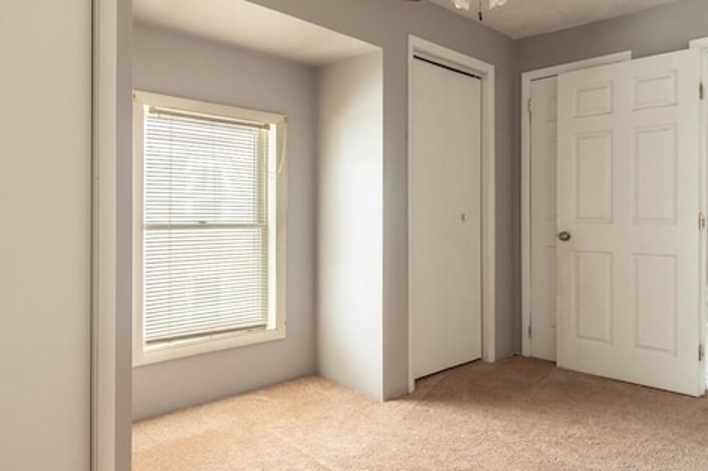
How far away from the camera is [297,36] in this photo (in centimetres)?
288

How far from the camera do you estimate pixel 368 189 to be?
3.16 meters

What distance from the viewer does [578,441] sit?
2.63 m

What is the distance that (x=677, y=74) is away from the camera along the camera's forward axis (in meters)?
3.26

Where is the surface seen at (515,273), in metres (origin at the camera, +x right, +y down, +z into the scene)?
(1.28, 0.30, 4.17)

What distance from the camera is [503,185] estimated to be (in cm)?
404

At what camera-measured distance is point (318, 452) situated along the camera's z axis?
8.06 ft

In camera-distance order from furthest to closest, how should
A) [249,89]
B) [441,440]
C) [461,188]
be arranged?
[461,188] → [249,89] → [441,440]

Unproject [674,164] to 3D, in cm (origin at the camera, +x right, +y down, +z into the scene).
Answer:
(201, -45, 330)

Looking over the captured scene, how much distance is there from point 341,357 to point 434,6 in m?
2.39

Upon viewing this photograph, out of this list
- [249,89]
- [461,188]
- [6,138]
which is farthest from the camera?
[461,188]

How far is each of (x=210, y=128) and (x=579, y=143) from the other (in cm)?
253

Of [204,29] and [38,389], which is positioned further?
[204,29]

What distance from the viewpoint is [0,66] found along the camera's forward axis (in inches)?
68.9

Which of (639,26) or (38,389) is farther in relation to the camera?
(639,26)

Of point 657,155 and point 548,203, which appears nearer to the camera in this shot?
point 657,155

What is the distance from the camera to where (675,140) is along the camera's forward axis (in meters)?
3.29

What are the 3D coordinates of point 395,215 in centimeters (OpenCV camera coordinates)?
(25, -13, 317)

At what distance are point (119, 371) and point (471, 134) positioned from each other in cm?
285

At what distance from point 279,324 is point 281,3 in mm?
1944

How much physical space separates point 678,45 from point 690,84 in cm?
34

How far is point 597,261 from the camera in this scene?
365cm

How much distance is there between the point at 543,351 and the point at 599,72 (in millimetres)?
2075
